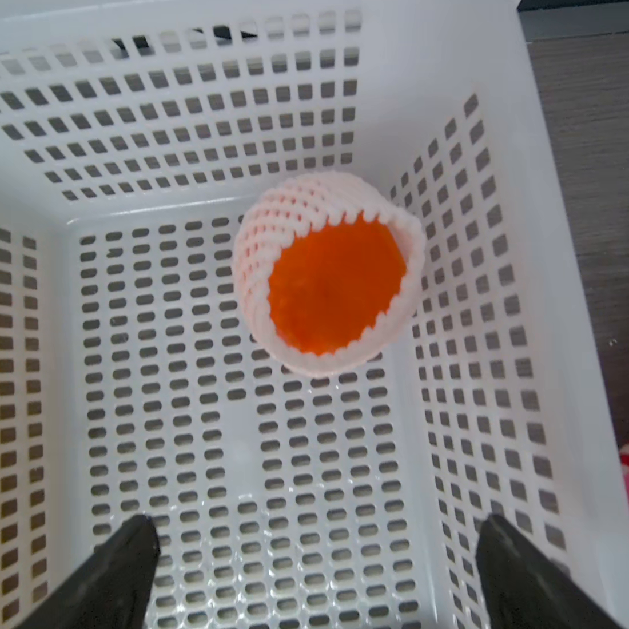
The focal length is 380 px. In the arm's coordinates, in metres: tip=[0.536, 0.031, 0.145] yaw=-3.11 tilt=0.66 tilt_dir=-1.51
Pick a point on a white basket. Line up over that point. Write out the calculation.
White basket: at (150, 116)
Spot straight below the gripper: (330, 455)
Offset right in the image ≈ -0.083 m
Offset up in the image ≈ 0.149 m
Image right, in the arm's axes = (cos(yaw), sin(yaw)) = (cos(-3.11), sin(-3.11)) = (-1.000, -0.032)
Image up, in the arm's axes = (-sin(yaw), cos(yaw)) = (0.032, -1.000)
Move = offset right × image right + offset up × image up = -0.083 × (-1.000, -0.032) + 0.149 × (0.032, -1.000) = (0.088, -0.146) m
Goal = tip + move = (0.536, 0.031) + (0.088, -0.146) = (0.624, -0.115) m
Distance to move = √(0.088² + (-0.146)²) = 0.170 m
Lined up before the move (within 0.02 m)? 0.170 ≥ 0.02, so no
